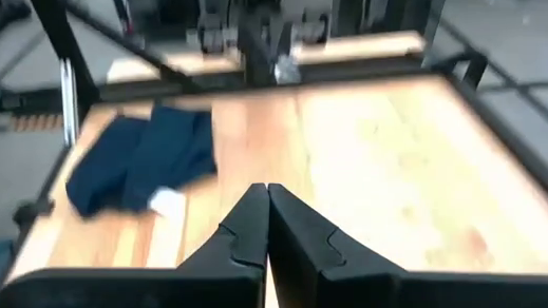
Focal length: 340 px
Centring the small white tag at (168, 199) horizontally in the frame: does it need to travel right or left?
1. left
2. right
2
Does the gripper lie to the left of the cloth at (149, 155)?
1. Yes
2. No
2
